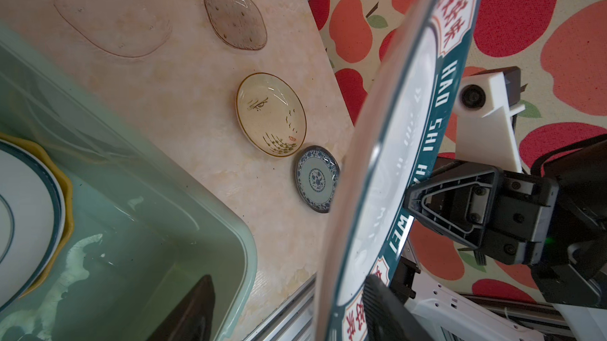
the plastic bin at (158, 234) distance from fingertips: 12.3 in
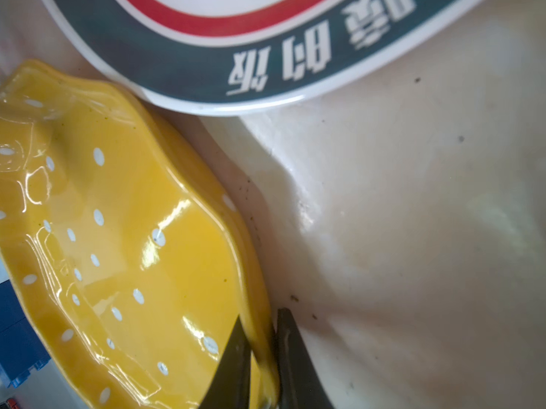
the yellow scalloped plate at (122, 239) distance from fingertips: 3.0 in
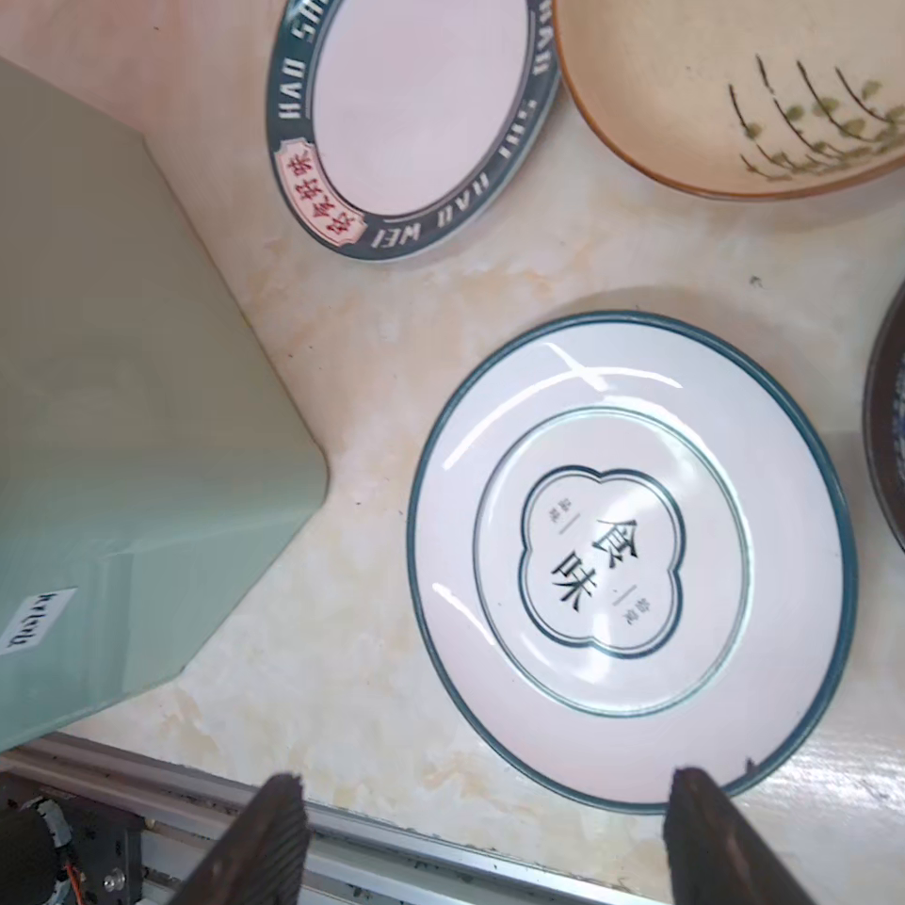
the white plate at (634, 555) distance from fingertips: 6.7 in
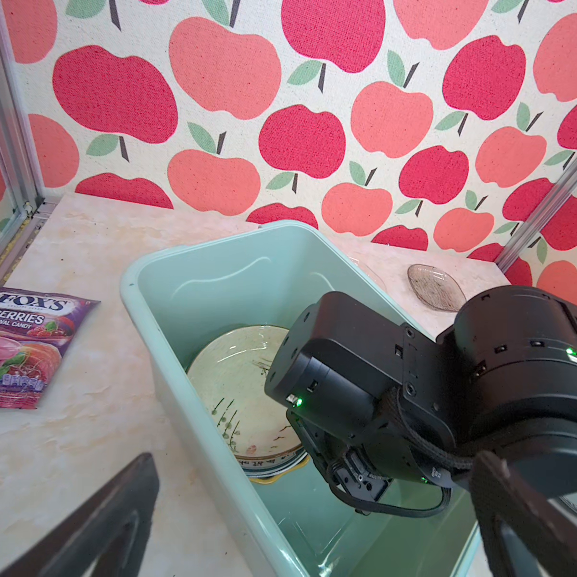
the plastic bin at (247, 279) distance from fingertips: 14.3 in
